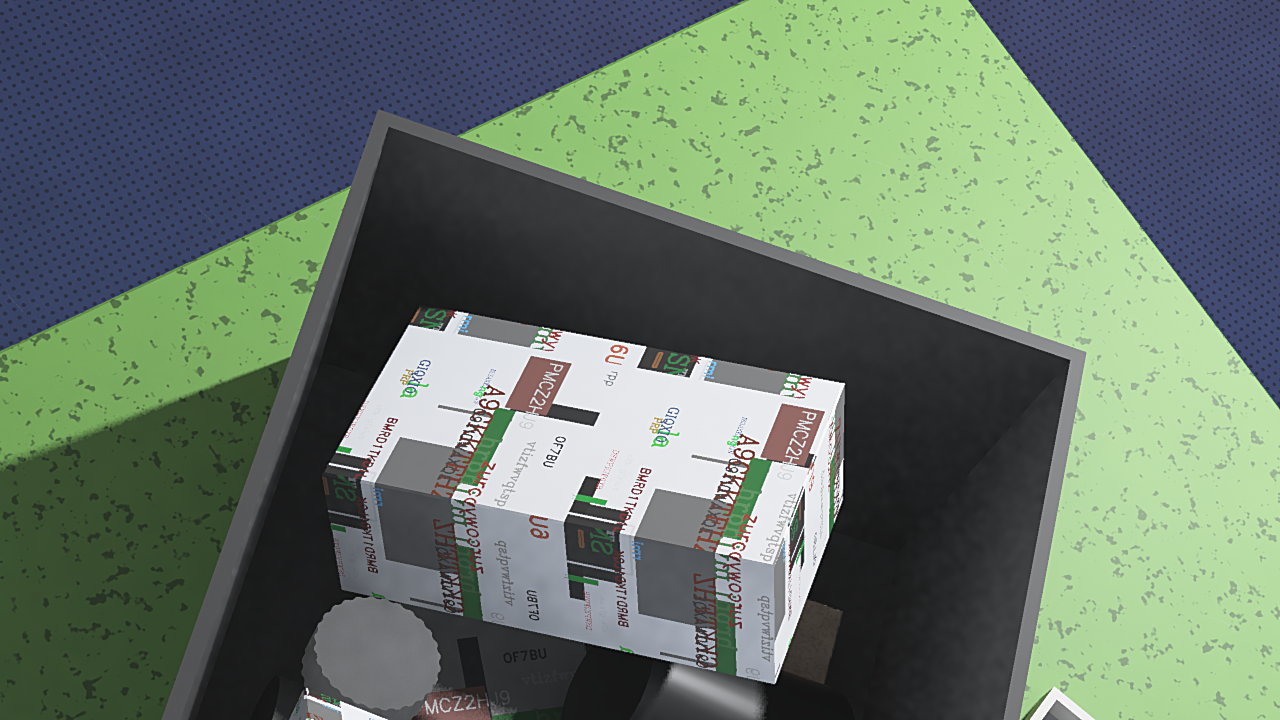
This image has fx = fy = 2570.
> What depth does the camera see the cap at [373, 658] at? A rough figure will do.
Approx. 99 centimeters
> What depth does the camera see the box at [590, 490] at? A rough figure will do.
Approx. 96 centimeters
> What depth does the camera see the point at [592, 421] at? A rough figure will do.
Approx. 99 centimeters
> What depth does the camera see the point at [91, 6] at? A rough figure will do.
Approx. 221 centimeters
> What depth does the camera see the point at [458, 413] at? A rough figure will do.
Approx. 99 centimeters
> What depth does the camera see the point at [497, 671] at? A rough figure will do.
Approx. 112 centimeters
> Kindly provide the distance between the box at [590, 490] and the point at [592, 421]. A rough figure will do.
Approx. 4 centimeters
